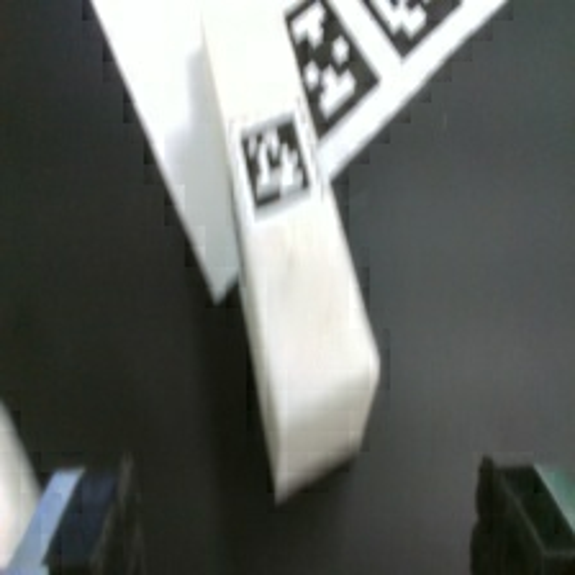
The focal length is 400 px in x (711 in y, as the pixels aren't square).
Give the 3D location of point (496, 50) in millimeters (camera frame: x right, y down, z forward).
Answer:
(103, -66, 204)

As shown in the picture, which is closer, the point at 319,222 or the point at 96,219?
the point at 319,222

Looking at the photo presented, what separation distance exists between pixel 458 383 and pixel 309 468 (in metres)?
0.06

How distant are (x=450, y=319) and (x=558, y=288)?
0.05 metres

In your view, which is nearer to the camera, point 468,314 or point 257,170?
point 257,170

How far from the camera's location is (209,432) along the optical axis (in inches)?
5.37

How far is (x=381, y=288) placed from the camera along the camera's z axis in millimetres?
157

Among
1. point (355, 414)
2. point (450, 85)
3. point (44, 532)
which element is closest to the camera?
point (44, 532)

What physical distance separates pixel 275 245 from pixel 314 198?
1.6 cm

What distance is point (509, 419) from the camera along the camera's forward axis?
143 millimetres

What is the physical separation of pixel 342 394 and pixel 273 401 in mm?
20

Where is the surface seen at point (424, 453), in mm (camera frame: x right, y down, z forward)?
(45, 32, 138)

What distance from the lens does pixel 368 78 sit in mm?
193

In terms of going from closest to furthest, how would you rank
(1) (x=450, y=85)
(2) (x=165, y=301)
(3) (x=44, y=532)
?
(3) (x=44, y=532), (2) (x=165, y=301), (1) (x=450, y=85)

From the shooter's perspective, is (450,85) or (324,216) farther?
(450,85)

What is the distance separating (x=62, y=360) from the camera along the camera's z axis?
0.14 m

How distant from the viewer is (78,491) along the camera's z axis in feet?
0.24

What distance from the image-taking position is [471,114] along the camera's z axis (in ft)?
0.62

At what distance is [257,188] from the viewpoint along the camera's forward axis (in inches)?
5.21

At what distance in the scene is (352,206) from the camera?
0.17 meters

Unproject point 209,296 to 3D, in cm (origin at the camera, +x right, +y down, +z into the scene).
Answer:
(-3.1, 0.3, 15.3)

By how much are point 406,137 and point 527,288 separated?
6.0cm

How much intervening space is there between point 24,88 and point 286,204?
132 millimetres
